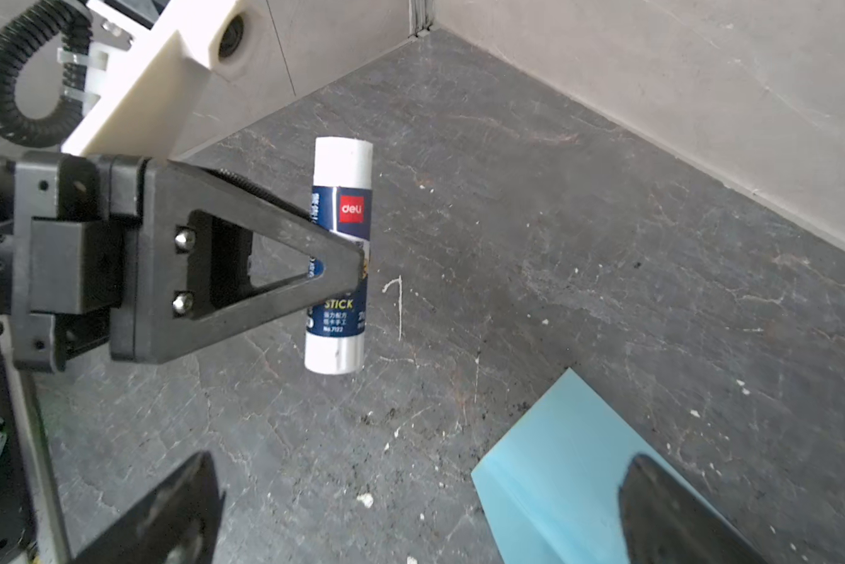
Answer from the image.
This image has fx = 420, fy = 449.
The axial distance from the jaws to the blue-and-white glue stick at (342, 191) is 9.5 cm.
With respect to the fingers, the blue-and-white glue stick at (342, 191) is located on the left.
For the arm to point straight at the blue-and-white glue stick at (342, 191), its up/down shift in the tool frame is 2.5 cm up.
